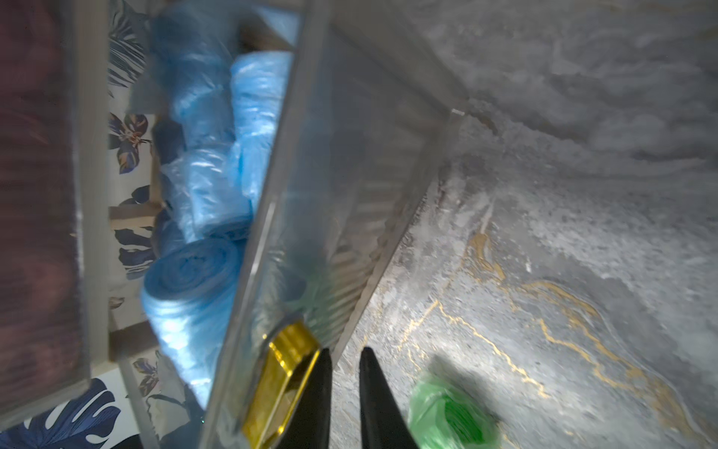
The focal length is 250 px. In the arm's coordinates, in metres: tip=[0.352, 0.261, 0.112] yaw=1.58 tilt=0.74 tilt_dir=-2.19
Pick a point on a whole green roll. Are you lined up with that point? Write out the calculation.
Whole green roll: at (446, 416)
Spot straight below the gripper: (437, 290)
Error right in the image ≈ 0.013 m
Error up in the image ≈ -0.067 m
Image right, in the arm's axes = (cos(yaw), sin(yaw)) = (cos(1.58), sin(1.58)) = (-0.009, 1.000)
Image up, in the arm's axes = (-sin(yaw), cos(yaw)) = (-1.000, -0.009)
Move = error right * image right + error up * image up = 0.013 * (-0.009, 1.000) + (-0.067) * (-1.000, -0.009) = (0.067, 0.014) m
Goal = tip + move = (0.352, 0.261) + (0.067, 0.014) = (0.419, 0.275) m
Distance to move = sqrt(0.067^2 + 0.014^2) = 0.068 m
Lined up (within 0.02 m)? 0.068 >= 0.02, so no
